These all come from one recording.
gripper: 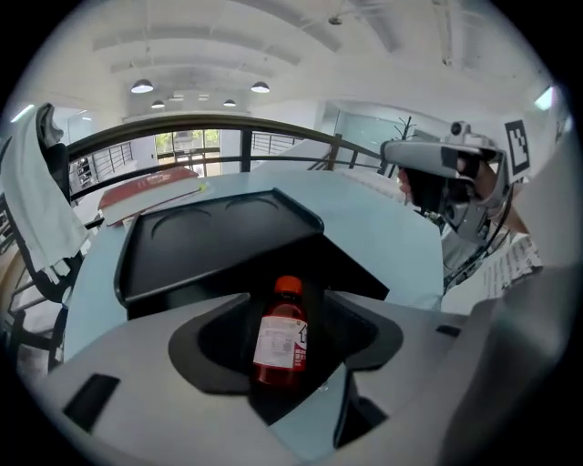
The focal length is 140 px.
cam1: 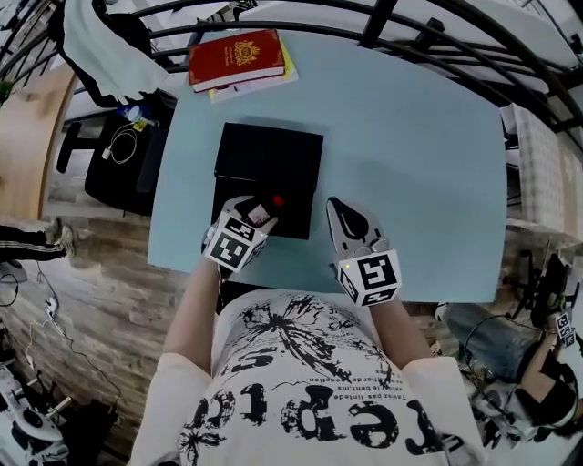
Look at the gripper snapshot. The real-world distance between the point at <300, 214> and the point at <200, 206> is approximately 0.156 m.
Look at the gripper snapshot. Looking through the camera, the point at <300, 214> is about 0.208 m away.
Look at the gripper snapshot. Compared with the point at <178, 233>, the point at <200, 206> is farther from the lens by 0.052 m.
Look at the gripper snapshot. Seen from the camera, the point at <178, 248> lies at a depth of 0.120 m.
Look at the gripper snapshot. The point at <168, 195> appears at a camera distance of 0.289 m.
